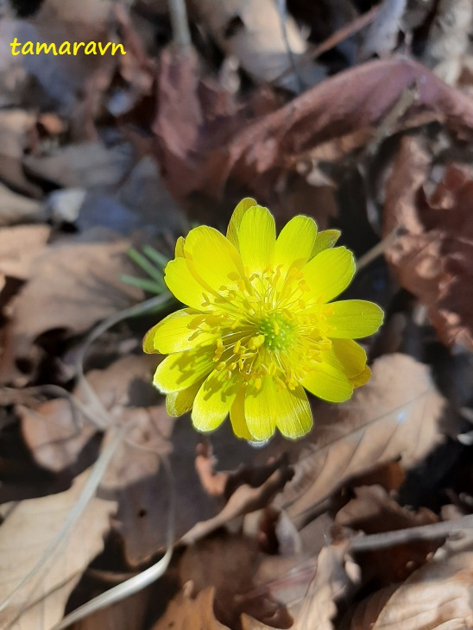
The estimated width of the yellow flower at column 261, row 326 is 1.4 in.
